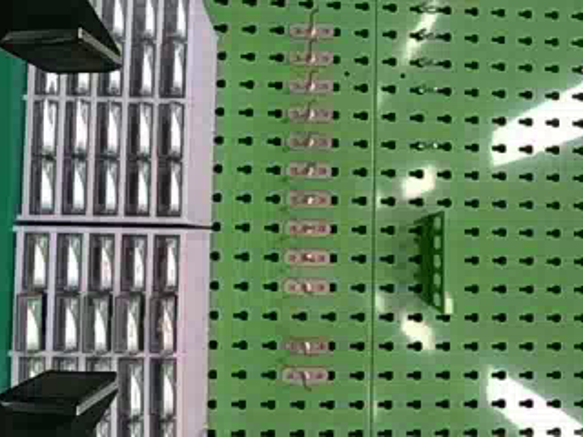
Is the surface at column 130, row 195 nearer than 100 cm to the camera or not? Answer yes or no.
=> Yes
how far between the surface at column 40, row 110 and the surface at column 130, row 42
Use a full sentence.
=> The straight-line distance between the surface at column 40, row 110 and the surface at column 130, row 42 is 15 cm.
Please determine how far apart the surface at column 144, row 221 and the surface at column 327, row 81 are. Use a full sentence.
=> The distance separating the surface at column 144, row 221 and the surface at column 327, row 81 is roughly 39 cm.
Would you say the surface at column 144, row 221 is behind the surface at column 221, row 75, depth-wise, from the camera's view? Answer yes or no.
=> No
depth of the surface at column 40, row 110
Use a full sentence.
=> From the lens, the surface at column 40, row 110 is about 54 cm away.
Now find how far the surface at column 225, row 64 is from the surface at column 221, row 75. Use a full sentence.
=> Taking depth into account, the surface at column 221, row 75 and the surface at column 225, row 64 are 2 cm apart.
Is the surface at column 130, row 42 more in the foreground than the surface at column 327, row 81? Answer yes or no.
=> Yes
